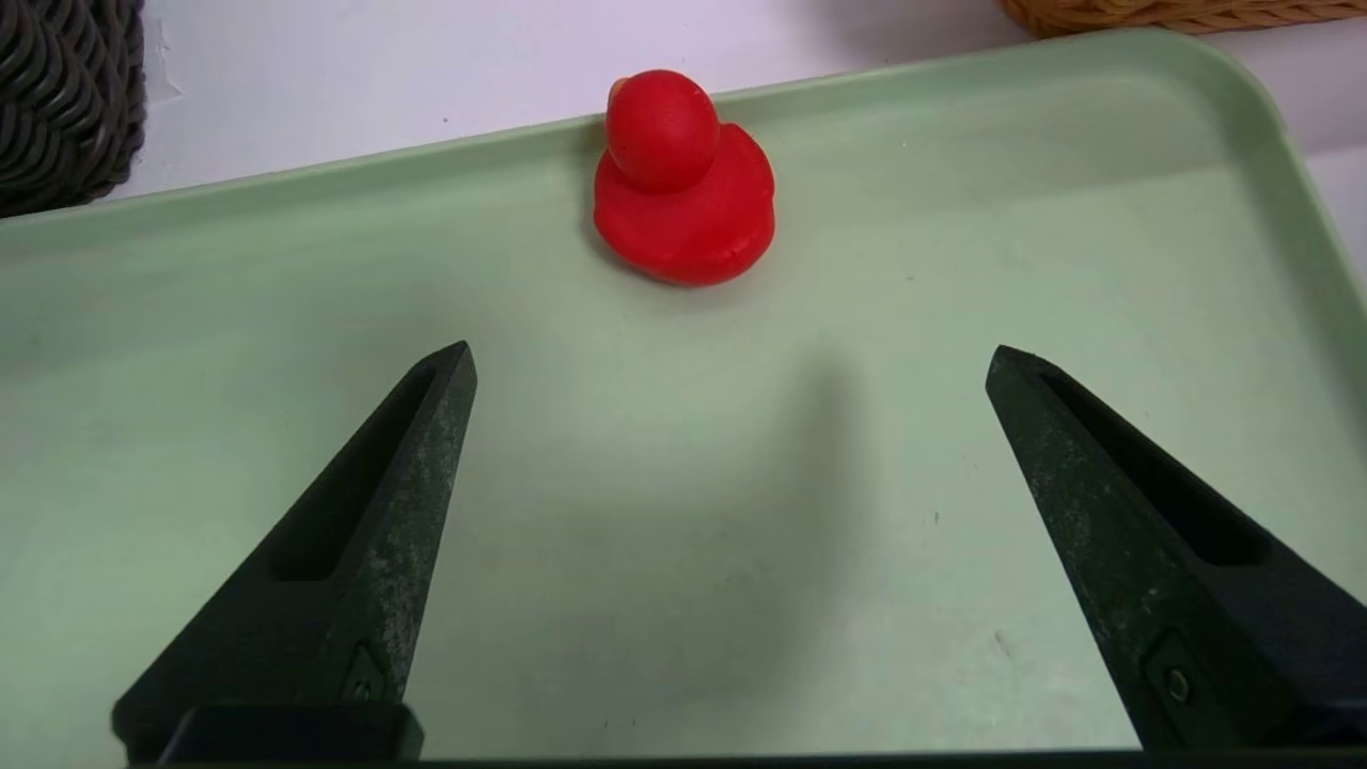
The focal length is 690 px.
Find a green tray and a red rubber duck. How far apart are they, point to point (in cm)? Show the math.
Green tray: at (752, 575), depth ≈ 16.7 cm
Red rubber duck: at (686, 177), depth ≈ 16.6 cm
Offset in the image plane ≈ 9.7 cm
Depth offset = 16.7 - 16.6 = 0.1 cm
Total distance = √(offset in the image plane² + depth offset²) = √(9.7² + 0.1²) = 9.7 cm
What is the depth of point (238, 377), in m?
0.185
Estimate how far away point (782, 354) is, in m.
0.183
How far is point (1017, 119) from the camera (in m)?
0.201
